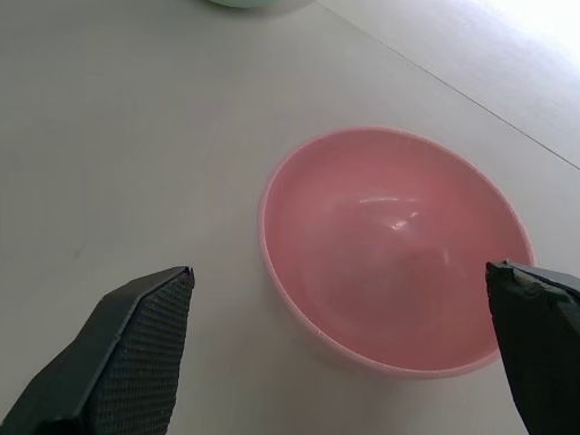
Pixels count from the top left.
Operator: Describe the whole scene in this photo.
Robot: An empty pink bowl sits on a pale, plain surface, with the dark jaws of a gripper reaching in from the lower left and the right edge. Part of a light green object shows at the top edge, and a thin line crosses the surface at the upper right.
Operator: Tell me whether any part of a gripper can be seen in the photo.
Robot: Yes, parts of a gripper are visible.
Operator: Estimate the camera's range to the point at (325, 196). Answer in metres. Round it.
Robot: Somewhere near 0.25 metres.
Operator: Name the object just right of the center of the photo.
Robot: It is a pink bowl.
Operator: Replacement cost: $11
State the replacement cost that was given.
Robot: It is $11.
